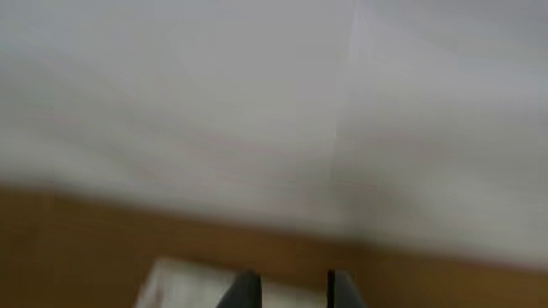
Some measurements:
The surface at x=311, y=302 — depth?
=> The surface at x=311, y=302 sits about 44 centimetres away.
For this image, determine the depth of the surface at x=299, y=116.
=> 36 centimetres, roughly.
Looking at this photo, what's the depth of the surface at x=102, y=106?
=> The camera is 41 centimetres from the surface at x=102, y=106.
Can you tell how far the surface at x=137, y=1 is from the camera?
=> About 32 centimetres.
